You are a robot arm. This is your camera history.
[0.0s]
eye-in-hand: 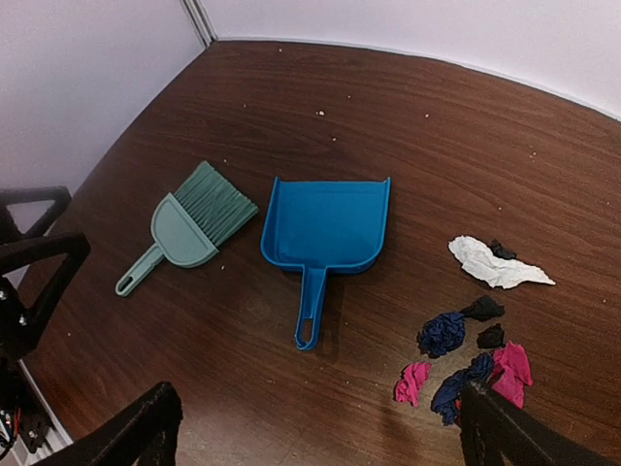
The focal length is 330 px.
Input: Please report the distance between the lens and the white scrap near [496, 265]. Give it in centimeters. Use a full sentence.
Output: From the look of it, the white scrap near [496, 265] is 26.5 cm from the camera.
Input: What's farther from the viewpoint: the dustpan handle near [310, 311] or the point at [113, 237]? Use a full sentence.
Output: Of the dustpan handle near [310, 311] and the point at [113, 237], the one with the larger depth is the point at [113, 237].
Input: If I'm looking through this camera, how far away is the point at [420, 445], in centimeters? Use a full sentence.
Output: Relative to the camera, the point at [420, 445] sits at a depth of 21.8 cm.
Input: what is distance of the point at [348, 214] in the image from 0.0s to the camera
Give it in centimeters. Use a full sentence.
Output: The image puts the point at [348, 214] in the image from 0.0s at a depth of 33.4 cm.
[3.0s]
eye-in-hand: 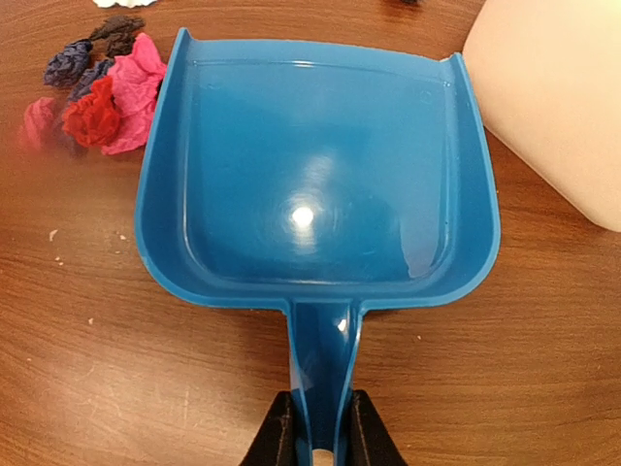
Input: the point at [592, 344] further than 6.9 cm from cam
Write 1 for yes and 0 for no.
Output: 1
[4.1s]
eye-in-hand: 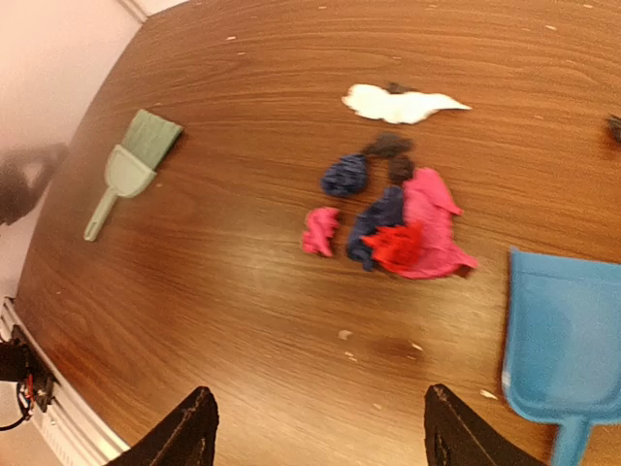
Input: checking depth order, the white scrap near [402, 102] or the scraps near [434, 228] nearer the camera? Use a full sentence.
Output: Measured from the camera, the closer of the white scrap near [402, 102] and the scraps near [434, 228] is the scraps.
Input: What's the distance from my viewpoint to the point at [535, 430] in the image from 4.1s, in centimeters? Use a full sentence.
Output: The z-distance from the camera to the point at [535, 430] in the image from 4.1s is 16.2 cm.
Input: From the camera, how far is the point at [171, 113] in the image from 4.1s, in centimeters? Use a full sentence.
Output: From where the picture was taken, the point at [171, 113] in the image from 4.1s is about 35.5 cm away.
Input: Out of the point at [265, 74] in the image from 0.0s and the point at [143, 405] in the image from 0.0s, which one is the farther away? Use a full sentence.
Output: Between the point at [143, 405] in the image from 0.0s and the point at [265, 74] in the image from 0.0s, the one that lies farther from the camera is the point at [265, 74] in the image from 0.0s.
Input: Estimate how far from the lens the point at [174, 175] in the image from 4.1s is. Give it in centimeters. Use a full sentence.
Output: From where the picture was taken, the point at [174, 175] in the image from 4.1s is about 31.9 cm away.
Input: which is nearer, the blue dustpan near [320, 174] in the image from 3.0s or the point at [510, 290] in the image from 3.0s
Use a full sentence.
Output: In the depth comparison of the blue dustpan near [320, 174] in the image from 3.0s and the point at [510, 290] in the image from 3.0s, the closer one is the blue dustpan near [320, 174] in the image from 3.0s.
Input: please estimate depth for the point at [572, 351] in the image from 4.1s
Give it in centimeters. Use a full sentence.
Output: The point at [572, 351] in the image from 4.1s sits 16.5 cm from the camera.
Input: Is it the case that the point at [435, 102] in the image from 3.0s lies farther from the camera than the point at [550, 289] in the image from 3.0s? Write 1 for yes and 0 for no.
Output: 0
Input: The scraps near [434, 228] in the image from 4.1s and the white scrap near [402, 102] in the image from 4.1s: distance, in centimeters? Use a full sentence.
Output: The scraps near [434, 228] in the image from 4.1s and the white scrap near [402, 102] in the image from 4.1s sit about 12.1 cm from each other.
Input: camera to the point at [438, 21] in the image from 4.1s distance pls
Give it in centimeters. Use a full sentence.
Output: Along the camera's viewing axis, the point at [438, 21] in the image from 4.1s is 28.7 cm out.
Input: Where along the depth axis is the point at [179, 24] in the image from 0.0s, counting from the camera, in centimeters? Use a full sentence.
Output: The range from the camera to the point at [179, 24] in the image from 0.0s is 58.4 cm.
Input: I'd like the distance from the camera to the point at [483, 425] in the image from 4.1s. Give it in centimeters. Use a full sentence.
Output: The distance from the camera to the point at [483, 425] in the image from 4.1s is 6.4 cm.
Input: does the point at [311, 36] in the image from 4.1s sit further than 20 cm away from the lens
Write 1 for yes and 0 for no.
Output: 1
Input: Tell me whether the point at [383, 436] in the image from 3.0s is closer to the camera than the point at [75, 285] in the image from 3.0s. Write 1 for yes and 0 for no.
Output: 1
